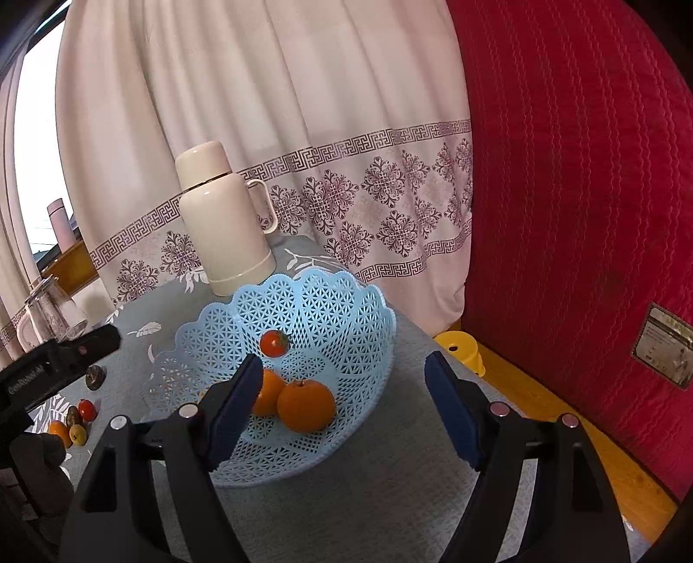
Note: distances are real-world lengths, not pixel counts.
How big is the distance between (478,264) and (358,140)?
0.67 m

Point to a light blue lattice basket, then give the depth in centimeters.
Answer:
[346, 303], 24.0 centimeters

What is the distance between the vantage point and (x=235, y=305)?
0.27m

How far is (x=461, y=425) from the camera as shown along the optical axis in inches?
2.85

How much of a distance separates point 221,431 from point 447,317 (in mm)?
1078

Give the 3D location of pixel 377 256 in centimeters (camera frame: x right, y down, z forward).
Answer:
(10.3, -8.9, 82.7)

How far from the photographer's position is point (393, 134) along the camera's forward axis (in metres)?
0.67

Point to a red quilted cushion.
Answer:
(584, 195)

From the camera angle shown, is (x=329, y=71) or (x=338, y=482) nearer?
(x=338, y=482)

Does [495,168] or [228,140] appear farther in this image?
[495,168]

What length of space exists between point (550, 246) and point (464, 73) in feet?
2.34

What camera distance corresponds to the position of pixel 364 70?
55.3cm

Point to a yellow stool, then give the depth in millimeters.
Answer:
[461,349], 930 millimeters

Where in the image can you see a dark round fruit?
(95, 376)

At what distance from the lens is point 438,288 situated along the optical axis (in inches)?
37.57

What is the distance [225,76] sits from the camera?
1.498 feet

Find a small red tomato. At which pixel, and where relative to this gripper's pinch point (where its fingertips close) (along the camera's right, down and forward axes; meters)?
(273, 343), offset (-0.067, 0.018, 0.112)

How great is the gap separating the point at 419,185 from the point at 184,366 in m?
0.80

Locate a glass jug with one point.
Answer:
(51, 312)

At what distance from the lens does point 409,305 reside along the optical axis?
36.15 inches

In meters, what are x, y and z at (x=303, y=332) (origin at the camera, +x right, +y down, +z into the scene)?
(-0.040, 0.047, 0.262)

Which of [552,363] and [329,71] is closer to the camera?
[329,71]

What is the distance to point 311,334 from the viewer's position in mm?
257
